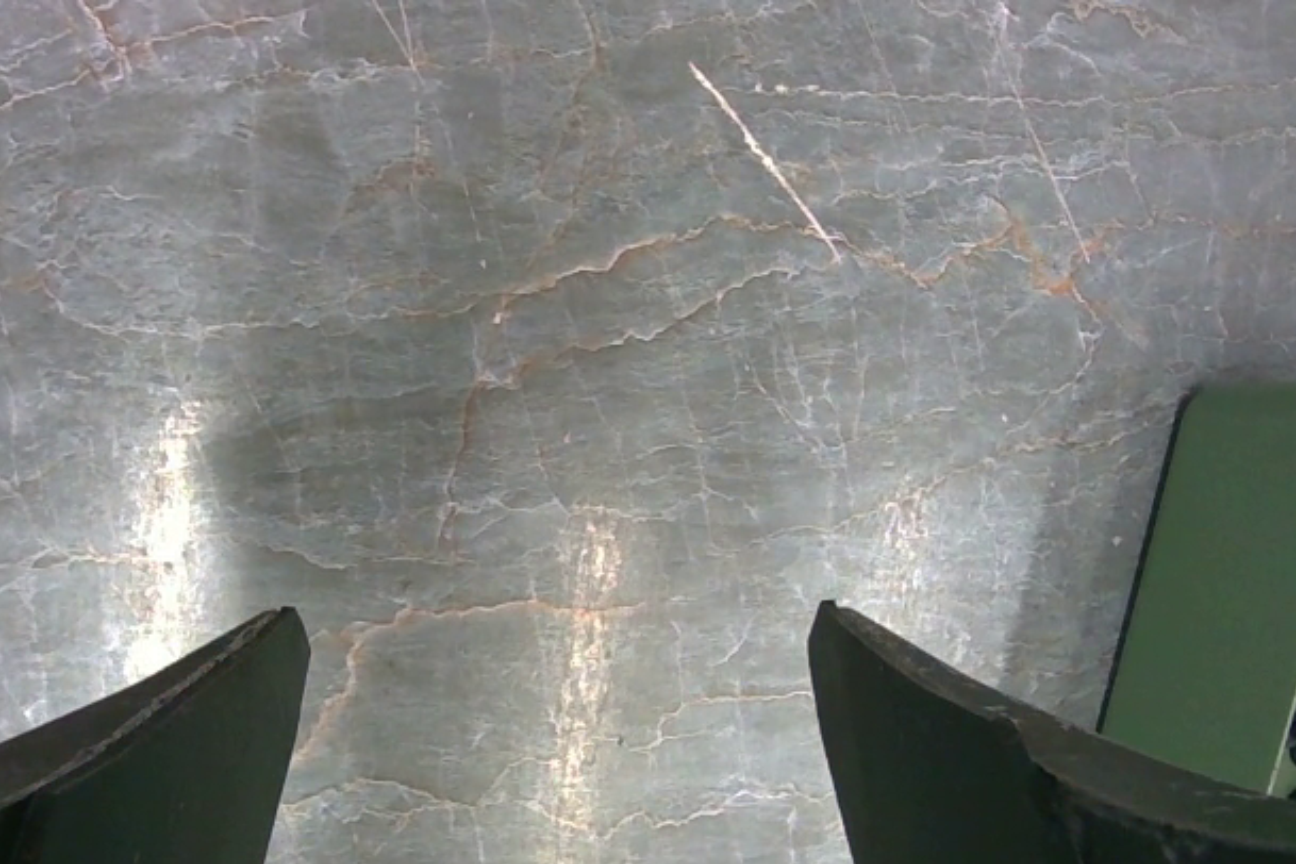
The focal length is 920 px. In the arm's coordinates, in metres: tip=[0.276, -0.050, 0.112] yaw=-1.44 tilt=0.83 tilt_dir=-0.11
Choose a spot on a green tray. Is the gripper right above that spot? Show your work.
Green tray: at (1252, 552)
Where the gripper would land: (464, 552)
Error right in the picture ≈ 0.233 m
Error up in the picture ≈ -0.003 m
Picture right, in the arm's axes = (cos(yaw), sin(yaw)) = (cos(-1.44), sin(-1.44)) = (0.130, -0.991)
Picture up, in the arm's axes = (-sin(yaw), cos(yaw)) = (0.991, 0.130)
Move = error right × picture right + error up × picture up = 0.233 × (0.130, -0.991) + (-0.003) × (0.991, 0.130) = (0.027, -0.231) m
Goal = tip + move = (0.276, -0.050) + (0.027, -0.231) = (0.303, -0.281) m
Distance to move = √(0.027² + (-0.231)²) = 0.233 m
Lined up (within 0.02 m)? 0.233 ≥ 0.02, so no
